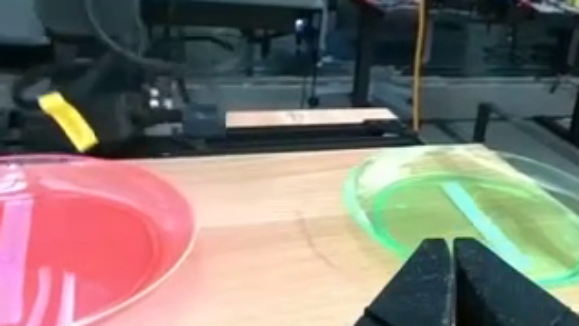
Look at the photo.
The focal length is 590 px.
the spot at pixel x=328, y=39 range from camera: 327 centimeters
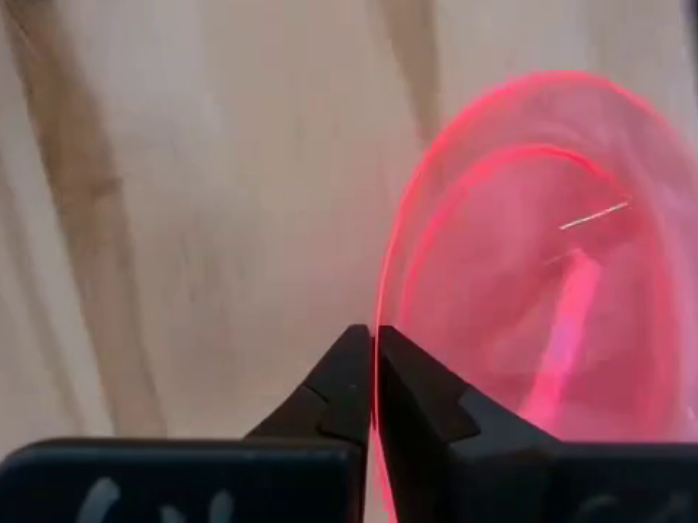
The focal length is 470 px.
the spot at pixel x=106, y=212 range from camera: 12 centimeters
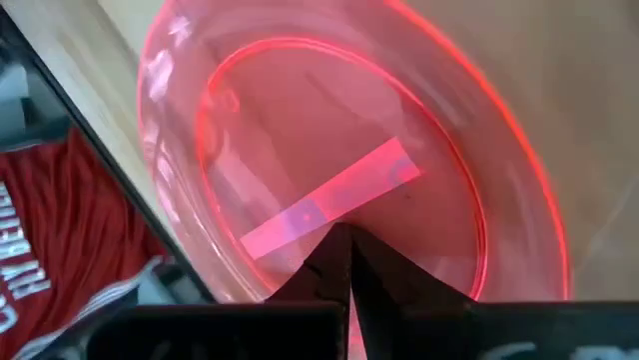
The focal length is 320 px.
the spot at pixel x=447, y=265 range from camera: 9 centimeters
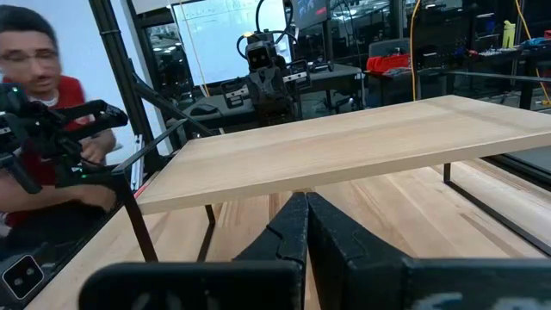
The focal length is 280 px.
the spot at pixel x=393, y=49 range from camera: 256 centimeters
